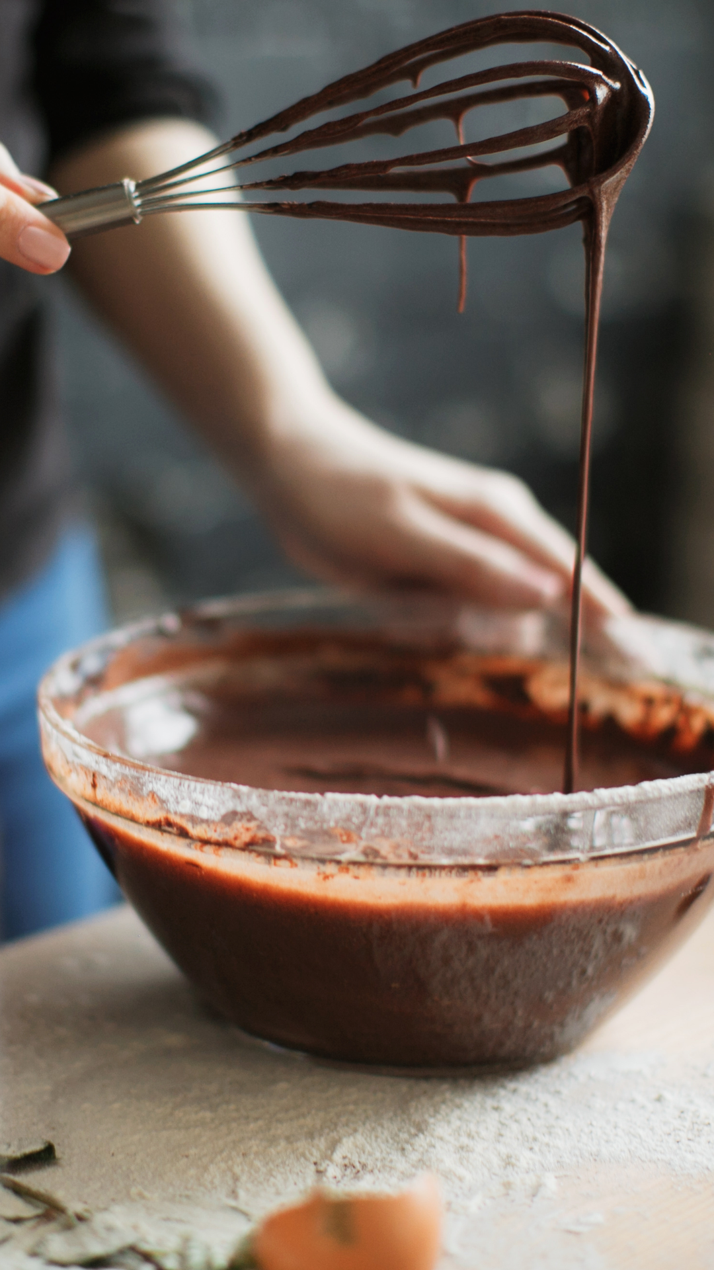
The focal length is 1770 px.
> Of the point at (311, 636) and the whisk seen at (449, 169), which one is farther from the camera? Answer in a sentence.
Between the whisk seen at (449, 169) and the point at (311, 636), the object deeper in the scene is the point at (311, 636).
> please estimate depth for the point at (201, 383)
In cm, please. Answer in a sentence.
The range from the camera to the point at (201, 383) is 88.0 centimetres.
> How far into the scene is the point at (6, 617), counting from the camera (cm)? Answer in a sentence.
The camera is separated from the point at (6, 617) by 86.8 centimetres.
> Give me the direct distance from the whisk seen at (449, 169) to the point at (6, 617). In cm, please. Answer in a sentence.
Measured in 3D, the distance from the whisk seen at (449, 169) to the point at (6, 617) is 36.8 centimetres.
> Camera distance of the point at (683, 1007) (cm)? Answer in a sentence.
The z-distance from the camera to the point at (683, 1007) is 65.7 centimetres.
